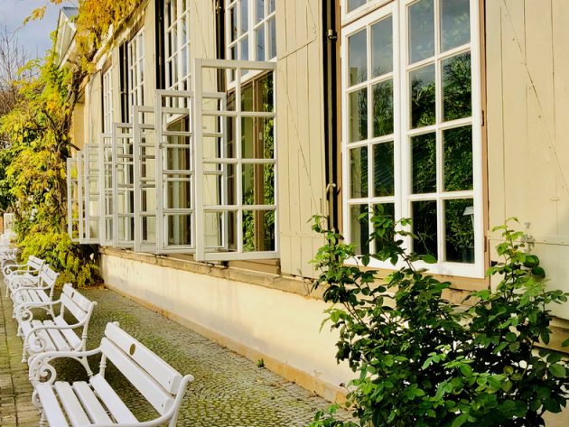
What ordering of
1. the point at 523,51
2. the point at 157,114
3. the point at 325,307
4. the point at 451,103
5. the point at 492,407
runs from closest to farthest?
the point at 492,407, the point at 523,51, the point at 451,103, the point at 325,307, the point at 157,114

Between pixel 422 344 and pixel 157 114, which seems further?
pixel 157 114

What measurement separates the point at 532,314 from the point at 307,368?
3202mm

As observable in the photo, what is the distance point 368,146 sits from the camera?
15.4 feet

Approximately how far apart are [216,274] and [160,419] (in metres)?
4.65

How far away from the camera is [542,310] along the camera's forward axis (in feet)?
8.57

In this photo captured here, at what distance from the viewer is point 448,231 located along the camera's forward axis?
3902 mm

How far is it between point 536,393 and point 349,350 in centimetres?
76

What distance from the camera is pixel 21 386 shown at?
5821mm

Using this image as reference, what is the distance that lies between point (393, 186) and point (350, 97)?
89cm

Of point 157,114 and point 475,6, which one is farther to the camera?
point 157,114

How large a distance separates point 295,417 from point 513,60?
2.89m

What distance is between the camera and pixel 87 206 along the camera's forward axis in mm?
11374

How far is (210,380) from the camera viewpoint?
5818 millimetres

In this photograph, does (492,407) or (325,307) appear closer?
(492,407)

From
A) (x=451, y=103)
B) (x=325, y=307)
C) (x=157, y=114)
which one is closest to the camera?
(x=451, y=103)

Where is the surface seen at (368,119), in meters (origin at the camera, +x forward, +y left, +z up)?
(4.72, -0.59, 0.67)

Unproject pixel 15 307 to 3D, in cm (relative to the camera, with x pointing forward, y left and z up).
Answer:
(790, 333, -116)

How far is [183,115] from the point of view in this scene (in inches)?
335

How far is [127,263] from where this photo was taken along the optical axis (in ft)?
40.3

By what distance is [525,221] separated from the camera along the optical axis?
3123 millimetres

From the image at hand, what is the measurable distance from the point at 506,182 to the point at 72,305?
14.0 feet

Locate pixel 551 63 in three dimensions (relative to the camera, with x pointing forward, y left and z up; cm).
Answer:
(296, -118, 66)
